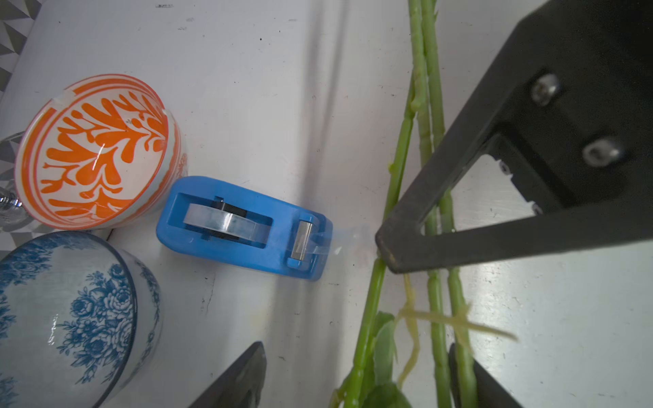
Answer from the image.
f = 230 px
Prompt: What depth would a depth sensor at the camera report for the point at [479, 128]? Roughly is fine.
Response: 3 inches

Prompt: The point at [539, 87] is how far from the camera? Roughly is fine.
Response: 3 inches

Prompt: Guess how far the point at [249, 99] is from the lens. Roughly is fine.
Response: 9 inches

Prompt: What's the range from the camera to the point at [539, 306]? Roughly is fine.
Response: 7 inches

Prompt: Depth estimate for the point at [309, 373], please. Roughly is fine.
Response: 7 inches

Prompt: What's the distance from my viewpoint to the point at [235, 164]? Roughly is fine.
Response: 9 inches

